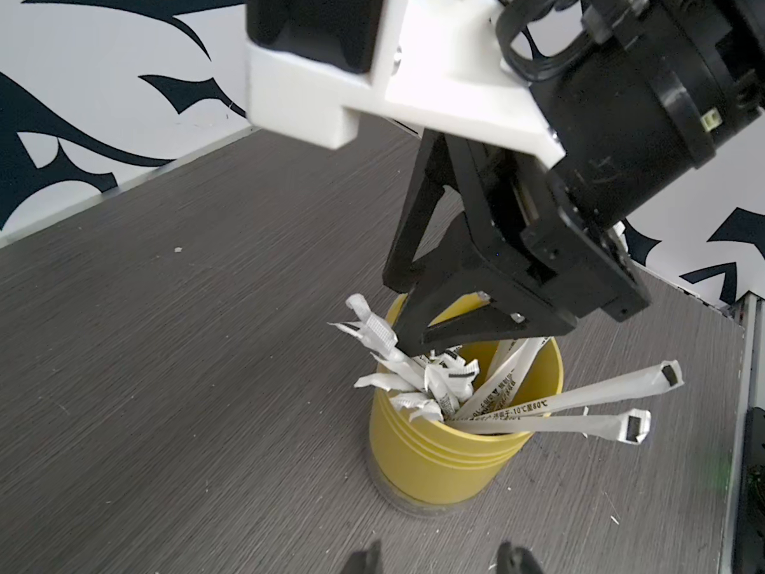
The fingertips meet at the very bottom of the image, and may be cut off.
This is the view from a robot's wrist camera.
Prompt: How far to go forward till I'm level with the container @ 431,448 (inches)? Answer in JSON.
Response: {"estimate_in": 5.2}

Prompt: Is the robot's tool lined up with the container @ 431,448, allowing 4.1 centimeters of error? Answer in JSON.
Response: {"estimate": false}

